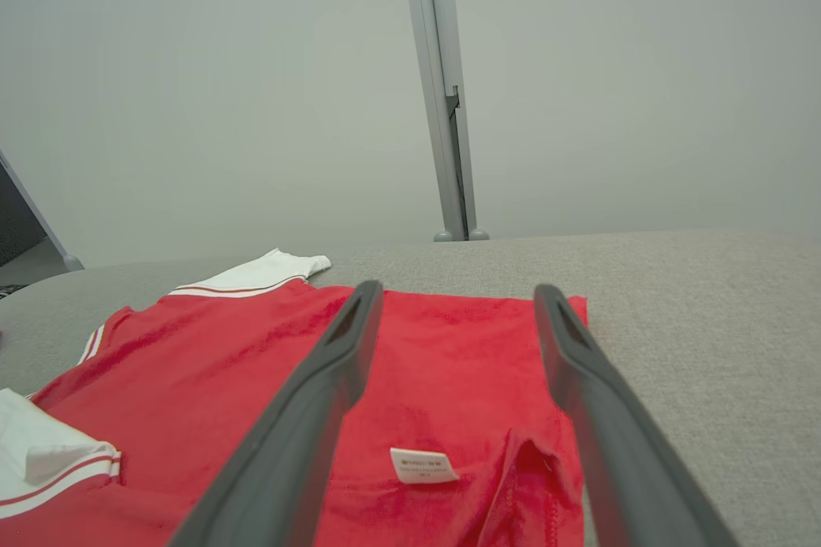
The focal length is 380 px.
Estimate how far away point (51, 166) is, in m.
0.789
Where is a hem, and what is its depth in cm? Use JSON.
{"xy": [567, 510], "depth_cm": 16.7}
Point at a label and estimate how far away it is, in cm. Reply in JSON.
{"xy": [423, 465], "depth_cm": 17.0}
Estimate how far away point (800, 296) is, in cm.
29.7
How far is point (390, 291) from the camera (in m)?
0.333
